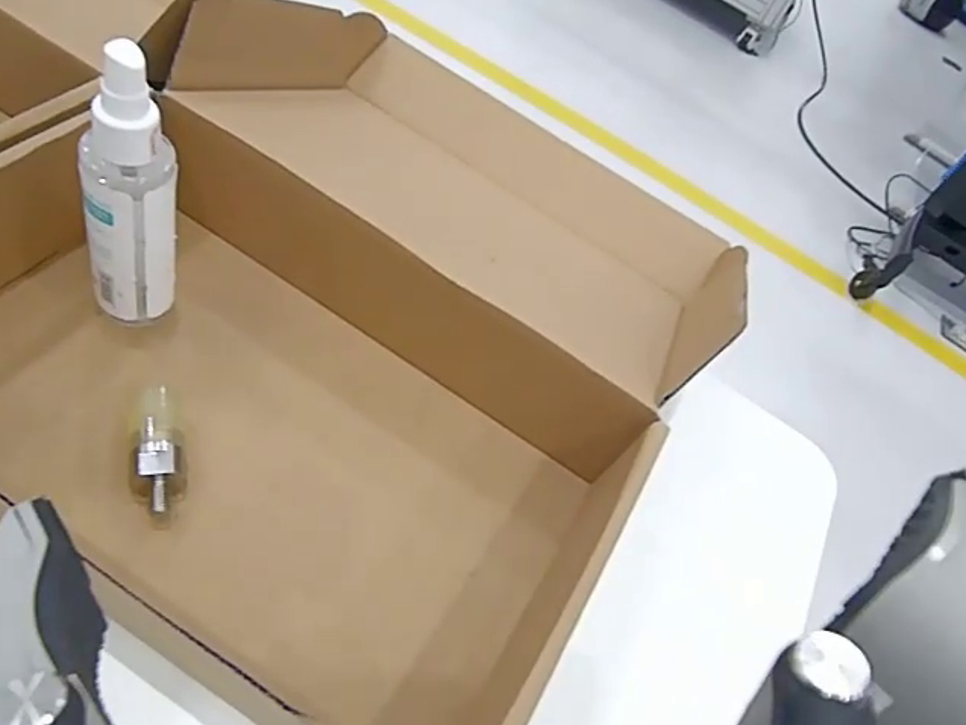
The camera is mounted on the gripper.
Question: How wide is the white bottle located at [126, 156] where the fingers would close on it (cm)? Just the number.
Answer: 4

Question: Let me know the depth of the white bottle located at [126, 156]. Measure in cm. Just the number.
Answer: 30

